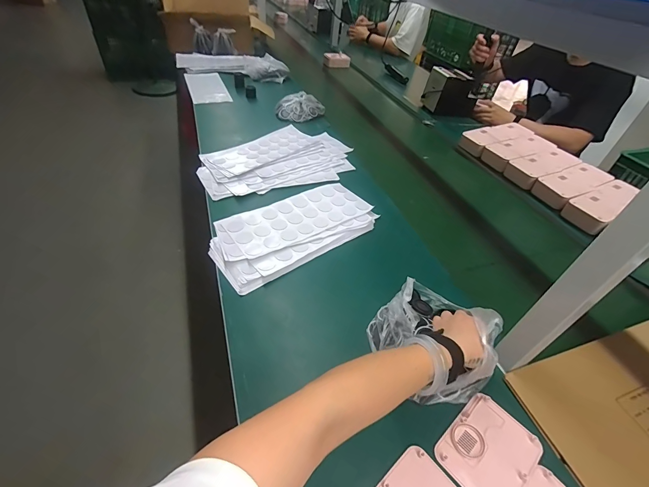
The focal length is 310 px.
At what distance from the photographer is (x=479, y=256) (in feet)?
2.420

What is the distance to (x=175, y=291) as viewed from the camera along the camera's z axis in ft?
4.921

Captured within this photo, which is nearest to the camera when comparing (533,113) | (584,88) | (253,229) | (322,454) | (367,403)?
(322,454)

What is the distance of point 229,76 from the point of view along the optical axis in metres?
1.372

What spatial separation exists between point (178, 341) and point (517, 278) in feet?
3.983

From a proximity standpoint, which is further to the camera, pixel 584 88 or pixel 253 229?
pixel 584 88

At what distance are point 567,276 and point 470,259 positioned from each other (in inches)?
13.24

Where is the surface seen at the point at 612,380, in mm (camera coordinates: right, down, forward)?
(456, 216, 499)

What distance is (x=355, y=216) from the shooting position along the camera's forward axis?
0.727 meters

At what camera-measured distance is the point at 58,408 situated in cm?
80.9

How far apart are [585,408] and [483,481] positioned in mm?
233

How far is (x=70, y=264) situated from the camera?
44.65 inches

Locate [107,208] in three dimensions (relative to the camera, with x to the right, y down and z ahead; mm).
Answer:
(-1073, -172, 1560)

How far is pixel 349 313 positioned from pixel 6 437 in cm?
85.8

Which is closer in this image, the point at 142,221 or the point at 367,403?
the point at 367,403

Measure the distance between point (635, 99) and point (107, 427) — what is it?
6.718 feet

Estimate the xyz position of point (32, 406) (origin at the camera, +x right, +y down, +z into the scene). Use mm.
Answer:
(-717, 401, 774)

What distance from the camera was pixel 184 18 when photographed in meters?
1.407

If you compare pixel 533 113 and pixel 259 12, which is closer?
pixel 533 113

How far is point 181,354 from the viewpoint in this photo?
1.248 m

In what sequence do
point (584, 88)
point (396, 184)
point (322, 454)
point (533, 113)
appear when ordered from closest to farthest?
point (322, 454) < point (396, 184) < point (584, 88) < point (533, 113)

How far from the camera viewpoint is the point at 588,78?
3.867 ft

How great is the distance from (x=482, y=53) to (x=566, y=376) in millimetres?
1214
